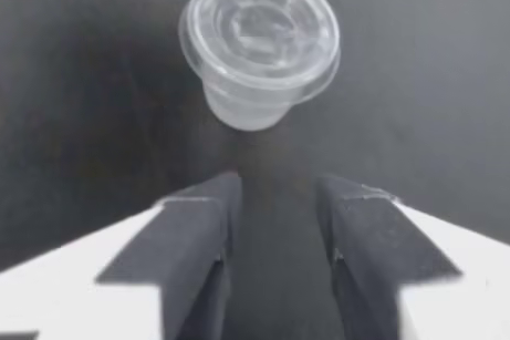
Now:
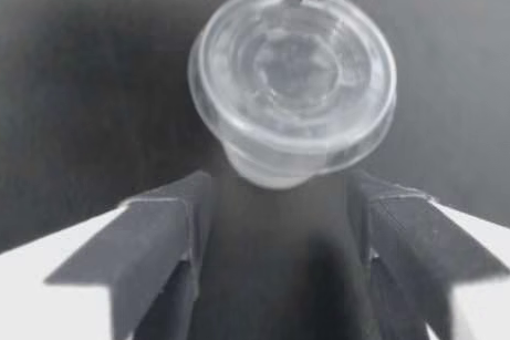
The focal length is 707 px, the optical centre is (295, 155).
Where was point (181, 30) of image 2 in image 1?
[170, 7]
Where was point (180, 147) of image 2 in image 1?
[173, 96]
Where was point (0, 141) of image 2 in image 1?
[30, 91]
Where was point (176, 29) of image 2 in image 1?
[166, 6]
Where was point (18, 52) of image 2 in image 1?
[40, 24]
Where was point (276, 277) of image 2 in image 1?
[250, 192]
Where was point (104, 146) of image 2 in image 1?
[112, 95]
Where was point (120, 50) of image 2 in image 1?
[122, 22]
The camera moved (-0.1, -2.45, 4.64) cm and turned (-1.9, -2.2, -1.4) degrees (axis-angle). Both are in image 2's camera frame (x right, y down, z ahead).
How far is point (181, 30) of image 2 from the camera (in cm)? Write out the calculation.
Match in image 1: (170, 7)
Lens distortion: small
With the camera's turn undone = (170, 7) rotated by (1.9, 2.2, 1.4) degrees = (201, -19)
Parallax in y = -19 - 30 = -49 px
Pixels from centre = -19 - 155 = -174 px
Depth = (focal length * move down - pixels from centre * move ahead) / parallax = (707 * (-2.45) - (-174) * 4.64) / (-49) = (-1732.15 - (-807.36)) / (-49) = -924.79 / (-49) = 18.9 cm
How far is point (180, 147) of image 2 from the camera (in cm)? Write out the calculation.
Match in image 1: (173, 96)
Lens distortion: small
With the camera's turn undone = (173, 96) rotated by (1.9, 2.2, 1.4) degrees = (202, 70)
Parallax in y = 70 - 147 = -77 px
Pixels from centre = 70 - 155 = -85 px
Depth = (focal length * move down - pixels from centre * move ahead) / parallax = (707 * (-2.45) - (-85) * 4.64) / (-77) = (-1732.15 - (-394.4)) / (-77) = -1337.75 / (-77) = 17.4 cm
